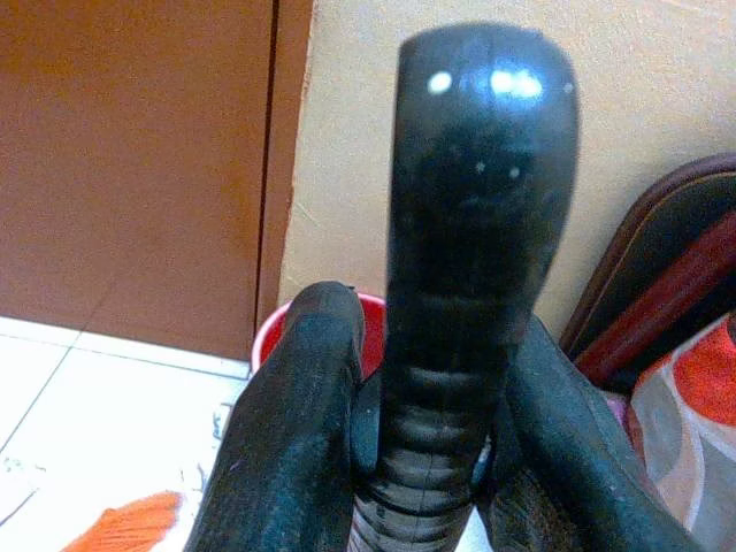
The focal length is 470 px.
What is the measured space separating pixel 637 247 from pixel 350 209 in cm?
35.9

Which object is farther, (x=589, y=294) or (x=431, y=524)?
(x=589, y=294)

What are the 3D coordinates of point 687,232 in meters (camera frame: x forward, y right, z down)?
(0.526, 0.362, -0.040)

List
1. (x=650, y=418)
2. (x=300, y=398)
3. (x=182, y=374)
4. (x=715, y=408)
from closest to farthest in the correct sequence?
(x=300, y=398) → (x=715, y=408) → (x=650, y=418) → (x=182, y=374)

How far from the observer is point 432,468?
6.7cm

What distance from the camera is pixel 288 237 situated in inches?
26.71

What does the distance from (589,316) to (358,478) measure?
0.644 metres

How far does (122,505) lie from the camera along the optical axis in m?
0.713

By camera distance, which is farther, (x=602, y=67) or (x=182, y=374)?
(x=182, y=374)

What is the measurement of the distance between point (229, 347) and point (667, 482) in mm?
709

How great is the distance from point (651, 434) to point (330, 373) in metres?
0.610

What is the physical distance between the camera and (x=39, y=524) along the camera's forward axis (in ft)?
2.220

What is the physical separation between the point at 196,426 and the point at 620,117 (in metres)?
0.797

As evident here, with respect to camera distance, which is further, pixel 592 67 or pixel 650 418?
pixel 650 418

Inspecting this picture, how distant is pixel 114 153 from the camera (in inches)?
23.83

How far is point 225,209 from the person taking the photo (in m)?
0.657

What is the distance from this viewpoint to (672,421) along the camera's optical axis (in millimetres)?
515

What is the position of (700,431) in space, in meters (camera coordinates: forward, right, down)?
(0.475, 0.342, 0.168)

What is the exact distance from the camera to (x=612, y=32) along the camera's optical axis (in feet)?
1.475

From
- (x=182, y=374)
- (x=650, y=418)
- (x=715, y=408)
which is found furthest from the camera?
(x=182, y=374)

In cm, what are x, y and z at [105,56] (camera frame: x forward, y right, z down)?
(51.6, -29.1, -23.4)

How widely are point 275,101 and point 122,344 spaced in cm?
61.9

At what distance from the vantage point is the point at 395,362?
6.1cm
